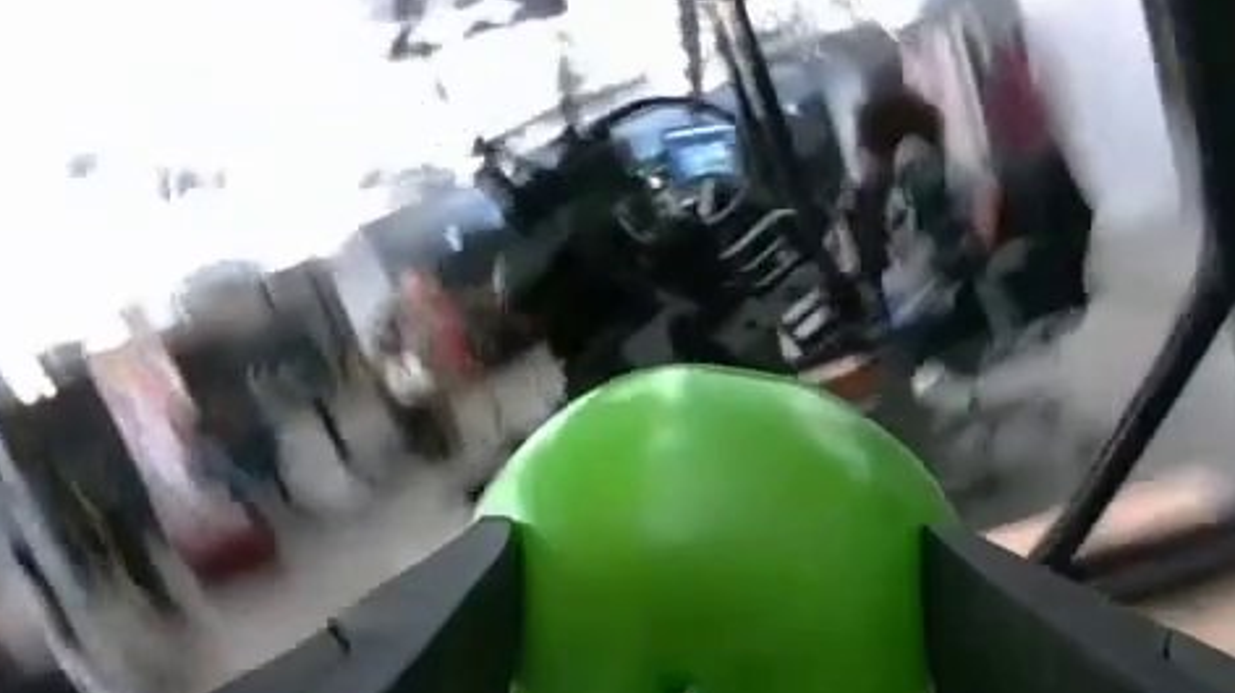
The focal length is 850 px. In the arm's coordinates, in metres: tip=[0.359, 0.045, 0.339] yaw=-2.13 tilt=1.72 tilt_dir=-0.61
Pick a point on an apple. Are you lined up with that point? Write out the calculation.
Apple: pixel (715, 623)
Where the gripper would land if it went straight down: (735, 562)
Gap right in the image ≈ -0.003 m
Gap up in the image ≈ -0.018 m
Image right, in the arm's axes = (cos(yaw), sin(yaw)) = (cos(-2.13), sin(-2.13)) = (-0.531, -0.848)
Image up, in the arm's axes = (-sin(yaw), cos(yaw)) = (0.848, -0.531)
Move = gap right × image right + gap up × image up = -0.003 × (-0.531, -0.848) + (-0.018) × (0.848, -0.531) = (-0.014, 0.012) m
New position = tip + move = (0.359, 0.045) + (-0.014, 0.012) = (0.345, 0.057) m
Length of the move = √((-0.014)² + 0.012²) = 0.018 m
Lined up (within 0.02 m)? 0.018 < 0.02, so yes
